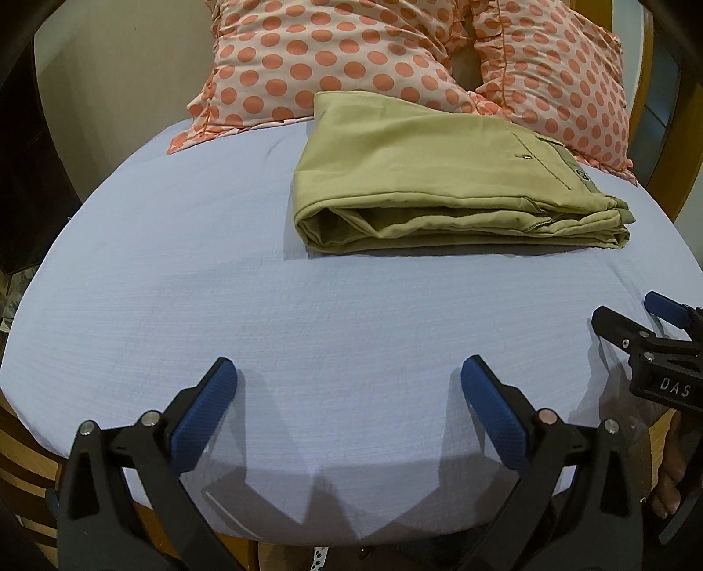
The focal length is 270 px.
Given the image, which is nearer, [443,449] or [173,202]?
[443,449]

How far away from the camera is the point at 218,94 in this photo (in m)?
0.28

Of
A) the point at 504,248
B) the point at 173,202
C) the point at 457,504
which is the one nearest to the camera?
the point at 457,504

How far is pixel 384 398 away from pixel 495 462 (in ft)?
0.20

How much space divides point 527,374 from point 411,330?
0.07 meters

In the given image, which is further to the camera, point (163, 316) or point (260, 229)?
point (260, 229)

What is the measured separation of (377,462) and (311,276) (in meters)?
0.10

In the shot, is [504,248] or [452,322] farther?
[504,248]

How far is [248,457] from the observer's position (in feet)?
0.30

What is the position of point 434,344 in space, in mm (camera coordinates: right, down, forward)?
(41, 27, 124)

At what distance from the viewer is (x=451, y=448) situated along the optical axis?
94 millimetres

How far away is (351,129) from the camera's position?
21.3 cm

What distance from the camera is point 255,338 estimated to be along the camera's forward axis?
0.12 metres

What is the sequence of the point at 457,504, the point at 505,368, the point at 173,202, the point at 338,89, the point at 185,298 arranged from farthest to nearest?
the point at 338,89 > the point at 173,202 > the point at 185,298 > the point at 505,368 > the point at 457,504

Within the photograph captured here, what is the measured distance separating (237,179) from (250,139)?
0.10 meters

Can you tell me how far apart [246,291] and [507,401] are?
5.31 inches

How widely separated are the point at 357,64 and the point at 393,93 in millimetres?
65

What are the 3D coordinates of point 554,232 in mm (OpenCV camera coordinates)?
(146, -40, 150)

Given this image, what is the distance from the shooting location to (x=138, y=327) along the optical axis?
12.6 centimetres

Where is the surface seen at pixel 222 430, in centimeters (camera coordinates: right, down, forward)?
(-5.7, 6.3, 9.7)

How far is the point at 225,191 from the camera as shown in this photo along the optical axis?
0.21m

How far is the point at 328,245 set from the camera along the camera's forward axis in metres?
0.16

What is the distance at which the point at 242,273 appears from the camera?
150mm
